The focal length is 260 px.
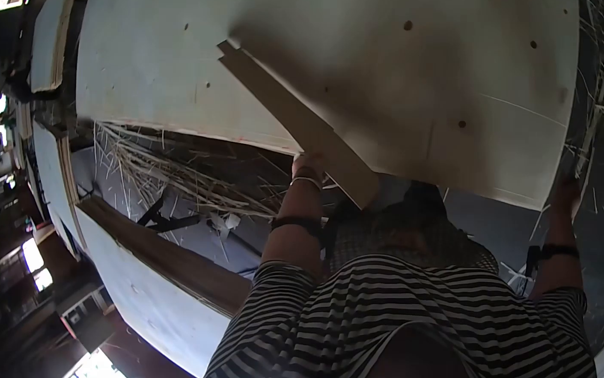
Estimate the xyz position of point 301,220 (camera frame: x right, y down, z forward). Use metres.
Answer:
(-0.001, 0.056, 0.468)

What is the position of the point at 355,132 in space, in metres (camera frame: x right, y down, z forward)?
(0.122, -0.133, 0.600)

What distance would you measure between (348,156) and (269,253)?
0.305 meters

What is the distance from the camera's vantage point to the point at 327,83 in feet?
1.951

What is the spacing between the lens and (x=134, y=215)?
2.256 metres

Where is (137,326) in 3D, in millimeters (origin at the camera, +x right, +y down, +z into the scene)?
(-1393, 1092, 1636)

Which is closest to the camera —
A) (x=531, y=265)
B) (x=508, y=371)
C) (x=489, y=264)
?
(x=508, y=371)

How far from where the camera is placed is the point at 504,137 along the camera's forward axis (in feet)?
1.560

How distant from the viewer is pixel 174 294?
1034 mm

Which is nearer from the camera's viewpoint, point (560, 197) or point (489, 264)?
point (560, 197)

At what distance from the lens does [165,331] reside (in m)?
1.284

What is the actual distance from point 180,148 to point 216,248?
0.758 meters

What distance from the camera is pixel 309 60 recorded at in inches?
23.42

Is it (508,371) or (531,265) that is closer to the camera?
(508,371)

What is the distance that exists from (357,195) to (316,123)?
0.197 metres

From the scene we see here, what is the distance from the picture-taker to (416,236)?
1.893 ft

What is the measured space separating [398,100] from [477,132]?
7.89 inches

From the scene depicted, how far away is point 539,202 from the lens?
47.2 cm

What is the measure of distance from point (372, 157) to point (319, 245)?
254 mm

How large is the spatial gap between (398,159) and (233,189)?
1.169m

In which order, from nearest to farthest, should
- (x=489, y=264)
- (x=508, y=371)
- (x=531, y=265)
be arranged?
(x=508, y=371) < (x=531, y=265) < (x=489, y=264)

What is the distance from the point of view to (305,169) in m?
0.537
